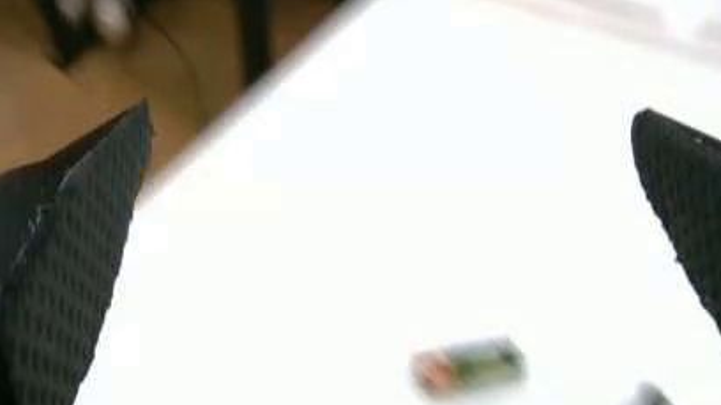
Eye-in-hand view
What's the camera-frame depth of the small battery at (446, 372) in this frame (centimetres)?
About 25.5 centimetres
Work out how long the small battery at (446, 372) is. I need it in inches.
About 1.9 inches
